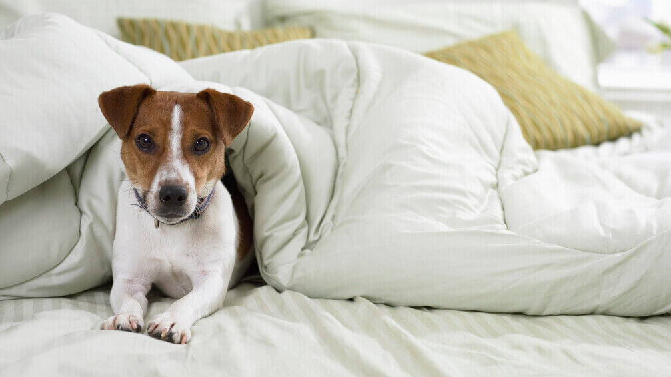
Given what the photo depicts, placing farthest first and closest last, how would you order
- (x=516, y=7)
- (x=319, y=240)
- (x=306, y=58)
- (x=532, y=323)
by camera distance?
(x=516, y=7), (x=306, y=58), (x=319, y=240), (x=532, y=323)

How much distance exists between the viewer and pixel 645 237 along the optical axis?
124 centimetres

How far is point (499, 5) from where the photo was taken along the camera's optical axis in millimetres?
2808

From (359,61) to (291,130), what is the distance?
35cm

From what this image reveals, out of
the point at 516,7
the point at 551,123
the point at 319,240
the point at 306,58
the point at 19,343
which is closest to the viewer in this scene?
the point at 19,343

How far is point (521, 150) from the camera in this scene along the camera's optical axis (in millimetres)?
1758

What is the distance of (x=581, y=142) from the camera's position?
2.24 meters

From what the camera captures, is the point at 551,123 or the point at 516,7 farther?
the point at 516,7

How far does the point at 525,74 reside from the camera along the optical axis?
91.0 inches

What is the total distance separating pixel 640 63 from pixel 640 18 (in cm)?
27

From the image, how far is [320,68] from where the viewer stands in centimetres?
176

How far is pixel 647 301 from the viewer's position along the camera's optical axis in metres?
1.20

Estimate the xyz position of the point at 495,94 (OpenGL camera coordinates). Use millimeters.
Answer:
(485, 284, -1851)

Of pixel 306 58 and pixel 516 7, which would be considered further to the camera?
pixel 516 7

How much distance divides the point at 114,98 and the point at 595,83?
2312 mm

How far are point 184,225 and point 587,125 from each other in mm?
1592

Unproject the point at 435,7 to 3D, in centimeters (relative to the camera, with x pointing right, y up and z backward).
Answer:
(45, 82, -276)

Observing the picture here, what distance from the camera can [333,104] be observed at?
1.74 m

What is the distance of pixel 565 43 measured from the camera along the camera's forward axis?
2772 millimetres

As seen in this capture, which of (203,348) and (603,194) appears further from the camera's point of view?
(603,194)

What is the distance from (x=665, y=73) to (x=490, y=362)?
3.30 metres

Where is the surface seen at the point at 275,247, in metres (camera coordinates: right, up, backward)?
(-0.14, -0.14, -1.43)

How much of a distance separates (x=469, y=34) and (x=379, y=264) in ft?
5.67
